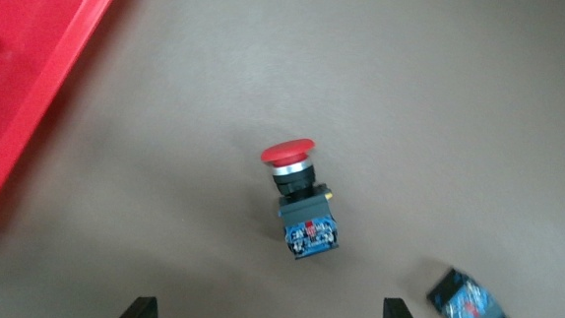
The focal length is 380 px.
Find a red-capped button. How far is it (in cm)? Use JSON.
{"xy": [286, 153], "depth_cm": 25.1}
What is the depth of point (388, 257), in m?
0.297
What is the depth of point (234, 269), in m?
0.288
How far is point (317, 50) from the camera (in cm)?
27.7
